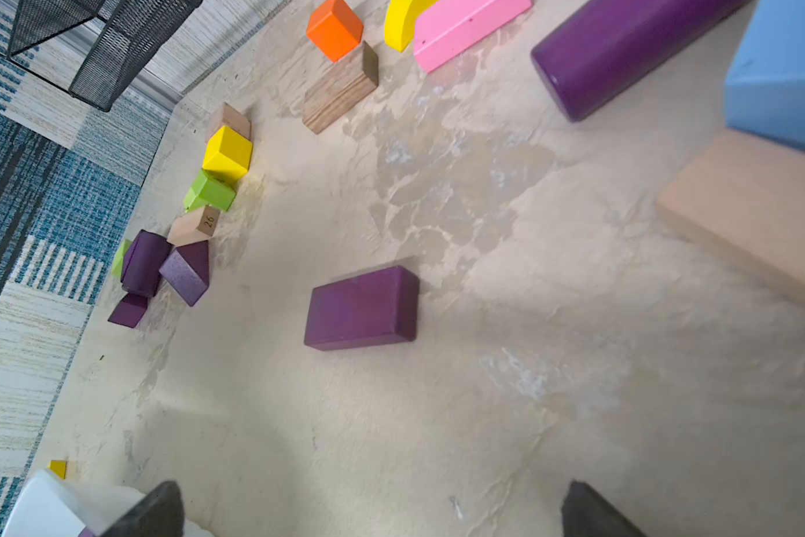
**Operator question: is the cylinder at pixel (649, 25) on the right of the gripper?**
Yes

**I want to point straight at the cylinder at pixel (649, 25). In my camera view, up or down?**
Up

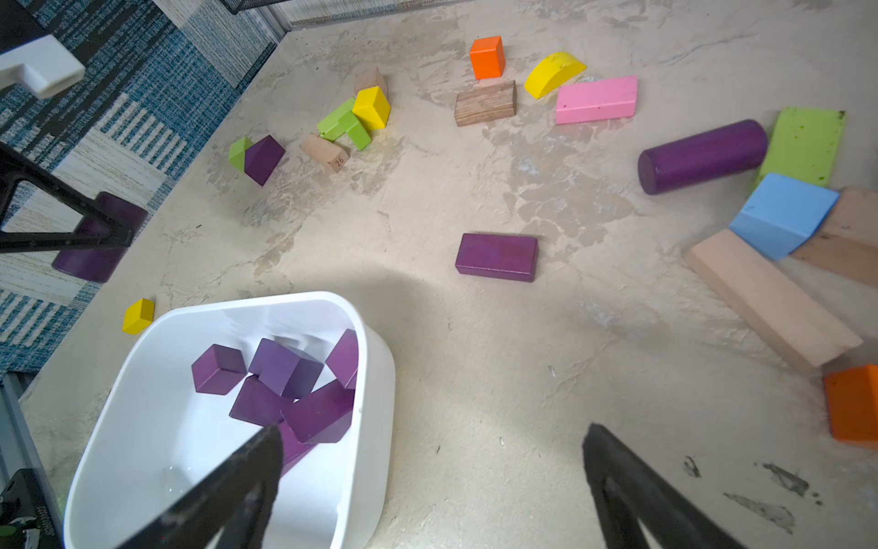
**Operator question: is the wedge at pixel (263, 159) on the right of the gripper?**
No

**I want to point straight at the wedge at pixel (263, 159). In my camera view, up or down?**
Up

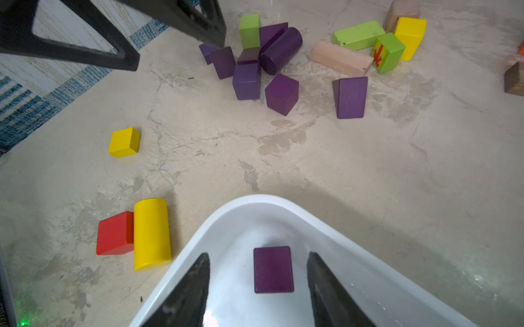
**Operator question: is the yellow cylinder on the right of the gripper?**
No

